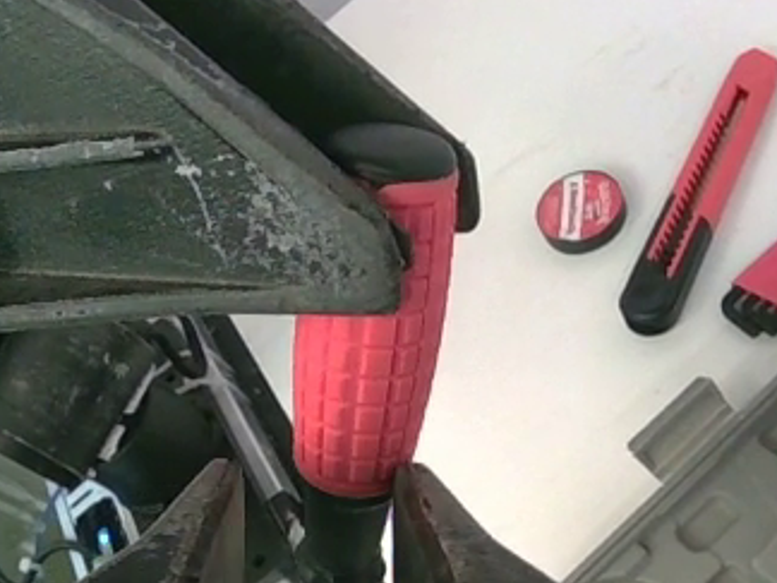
farther from camera (the red-handled screwdriver vs the red-and-black utility knife) = the red-and-black utility knife
breadth of the round red disc = 0.04 m
spatial distance the red-and-black utility knife at (703, 193) to the round red disc at (579, 209) = 0.06 m
